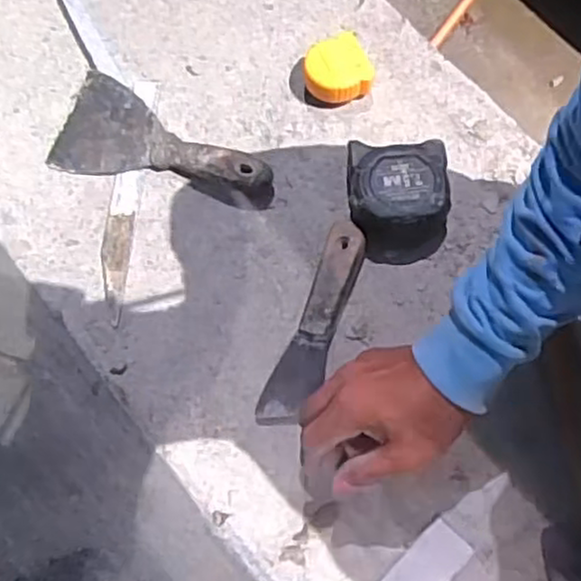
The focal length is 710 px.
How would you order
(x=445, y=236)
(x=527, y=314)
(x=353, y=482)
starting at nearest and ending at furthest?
(x=527, y=314) < (x=353, y=482) < (x=445, y=236)

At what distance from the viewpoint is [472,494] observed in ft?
1.81

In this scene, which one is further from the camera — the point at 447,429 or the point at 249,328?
the point at 249,328

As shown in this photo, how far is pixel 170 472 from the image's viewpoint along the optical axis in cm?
57.9

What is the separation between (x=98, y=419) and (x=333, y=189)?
0.28 meters

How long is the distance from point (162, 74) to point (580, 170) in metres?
0.43

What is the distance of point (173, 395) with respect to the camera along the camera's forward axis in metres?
0.59

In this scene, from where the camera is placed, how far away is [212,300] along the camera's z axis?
0.61 m

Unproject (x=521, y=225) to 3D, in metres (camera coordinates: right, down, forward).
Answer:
(0.138, -0.039, 0.415)

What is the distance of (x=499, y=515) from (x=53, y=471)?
347 millimetres

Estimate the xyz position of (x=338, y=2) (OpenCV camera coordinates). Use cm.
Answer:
(4.8, -28.3, 68.6)

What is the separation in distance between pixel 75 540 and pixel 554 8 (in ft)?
4.61

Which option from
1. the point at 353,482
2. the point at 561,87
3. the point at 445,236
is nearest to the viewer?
the point at 353,482

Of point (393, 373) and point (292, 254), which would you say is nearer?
point (393, 373)

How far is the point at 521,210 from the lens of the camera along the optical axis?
420 mm

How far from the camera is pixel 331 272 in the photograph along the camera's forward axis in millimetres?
589

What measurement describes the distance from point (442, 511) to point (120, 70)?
0.49 meters

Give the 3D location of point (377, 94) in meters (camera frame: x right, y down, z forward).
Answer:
(0.081, -0.183, 0.653)

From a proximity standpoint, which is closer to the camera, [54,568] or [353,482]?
[353,482]

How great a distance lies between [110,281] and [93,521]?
0.634 feet

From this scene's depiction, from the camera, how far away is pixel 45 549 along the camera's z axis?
549 millimetres

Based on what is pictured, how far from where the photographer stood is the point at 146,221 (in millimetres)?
639

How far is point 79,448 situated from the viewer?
1.909 ft
